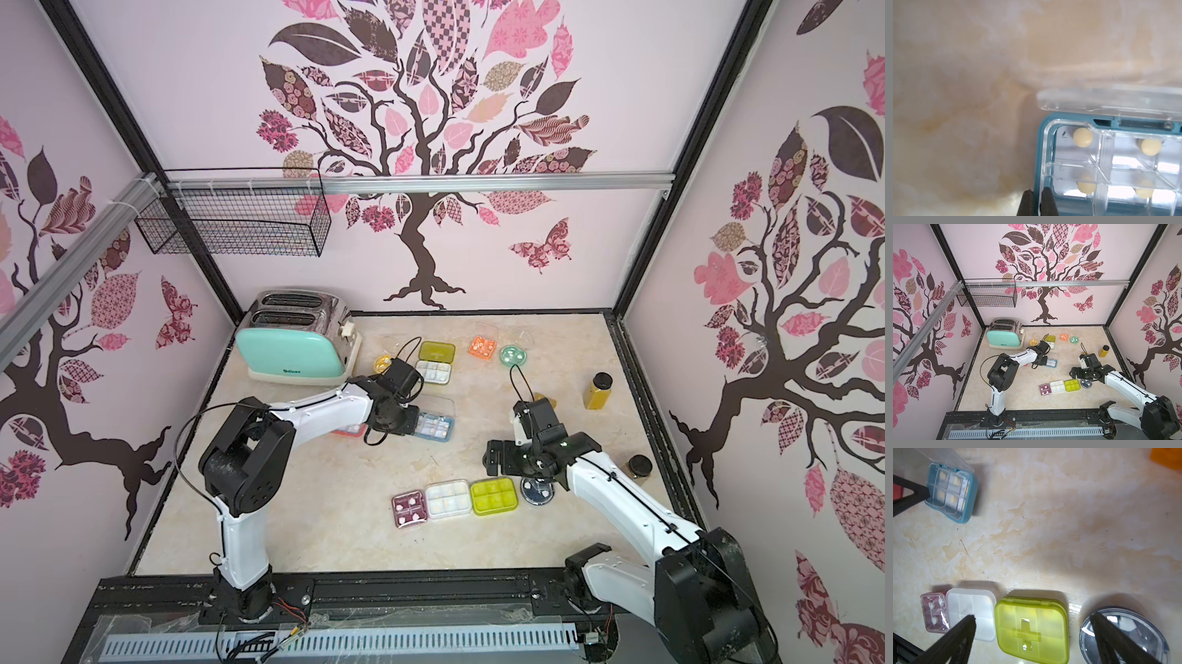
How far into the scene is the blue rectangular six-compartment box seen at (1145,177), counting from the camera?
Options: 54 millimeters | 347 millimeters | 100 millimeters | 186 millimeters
100 millimeters

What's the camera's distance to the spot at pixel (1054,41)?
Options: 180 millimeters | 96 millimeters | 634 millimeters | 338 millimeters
96 millimeters

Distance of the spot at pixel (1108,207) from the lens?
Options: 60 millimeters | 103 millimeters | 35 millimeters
103 millimeters

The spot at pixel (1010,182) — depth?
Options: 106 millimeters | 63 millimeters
106 millimeters

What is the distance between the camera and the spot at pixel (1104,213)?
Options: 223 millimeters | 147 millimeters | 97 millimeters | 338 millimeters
97 millimeters

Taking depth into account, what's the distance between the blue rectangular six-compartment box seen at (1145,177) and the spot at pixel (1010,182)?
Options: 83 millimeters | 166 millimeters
83 millimeters

